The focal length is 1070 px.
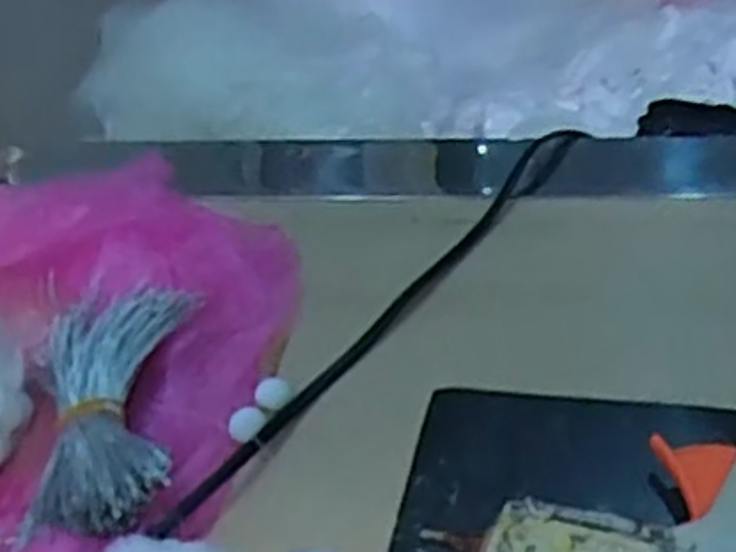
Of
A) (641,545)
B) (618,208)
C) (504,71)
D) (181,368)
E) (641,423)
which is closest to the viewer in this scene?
(641,545)

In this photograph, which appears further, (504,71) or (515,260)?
(504,71)

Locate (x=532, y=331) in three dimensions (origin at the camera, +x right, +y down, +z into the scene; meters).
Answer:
(0.066, 0.022, 0.429)

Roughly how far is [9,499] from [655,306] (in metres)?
0.259

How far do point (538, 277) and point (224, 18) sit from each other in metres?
0.362

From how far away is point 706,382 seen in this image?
399 mm

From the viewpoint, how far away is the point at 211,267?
466 millimetres

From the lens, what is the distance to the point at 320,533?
0.383 meters

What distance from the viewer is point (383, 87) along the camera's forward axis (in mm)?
693

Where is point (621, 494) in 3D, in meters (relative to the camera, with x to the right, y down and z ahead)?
(0.090, 0.078, 0.373)

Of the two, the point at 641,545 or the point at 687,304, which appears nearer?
the point at 641,545

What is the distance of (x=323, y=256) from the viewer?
0.487 meters

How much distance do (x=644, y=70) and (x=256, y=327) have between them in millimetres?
483

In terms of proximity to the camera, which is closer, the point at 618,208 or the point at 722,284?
the point at 722,284

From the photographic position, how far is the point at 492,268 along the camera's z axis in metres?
0.459

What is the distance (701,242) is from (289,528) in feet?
0.715

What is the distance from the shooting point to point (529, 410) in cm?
40.4

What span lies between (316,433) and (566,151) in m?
0.197

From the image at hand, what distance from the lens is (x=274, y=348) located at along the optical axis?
44.8 centimetres

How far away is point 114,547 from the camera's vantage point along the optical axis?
359 mm

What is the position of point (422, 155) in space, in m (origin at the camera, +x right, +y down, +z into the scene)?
(0.027, -0.059, 0.533)

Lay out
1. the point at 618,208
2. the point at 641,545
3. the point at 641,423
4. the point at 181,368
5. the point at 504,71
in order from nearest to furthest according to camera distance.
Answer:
the point at 641,545, the point at 641,423, the point at 181,368, the point at 618,208, the point at 504,71

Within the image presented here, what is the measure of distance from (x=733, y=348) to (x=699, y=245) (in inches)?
2.56
